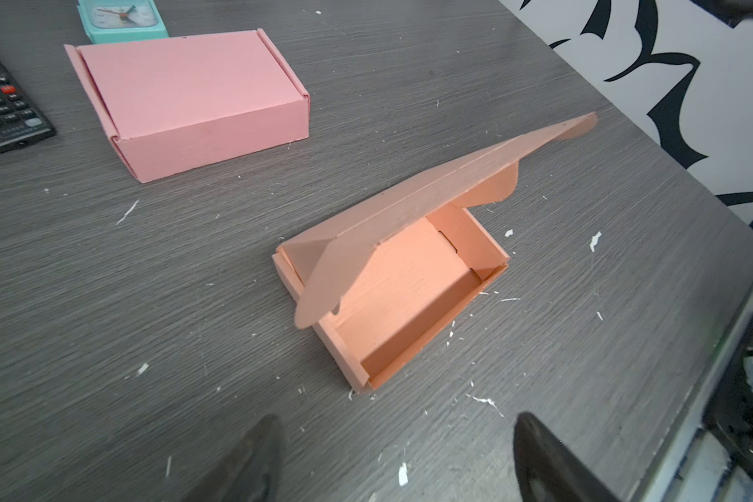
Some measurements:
The box located at 195,100: move left or right to align with the gripper?
right
Please indicate whether the little clock is to the right or left of the gripper jaws in the image.
left
